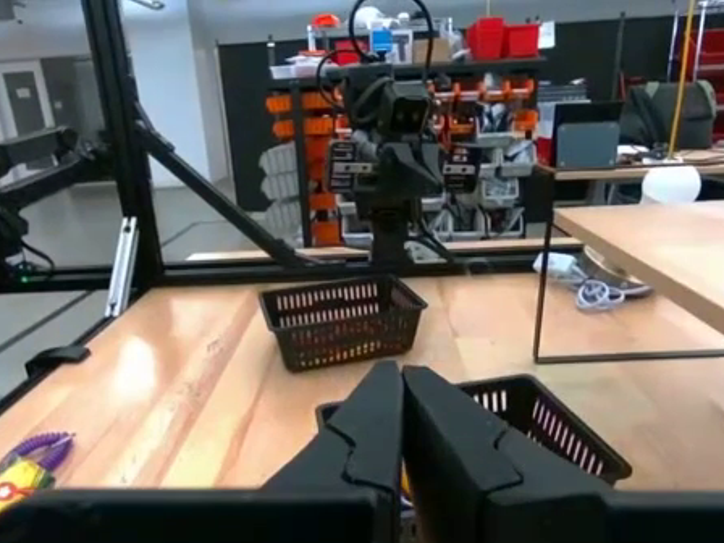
Edge to edge, the black basket at (338, 322) spans 14.3 centimetres.
The range from the camera to the black basket at (338, 322) is 49.2 centimetres.
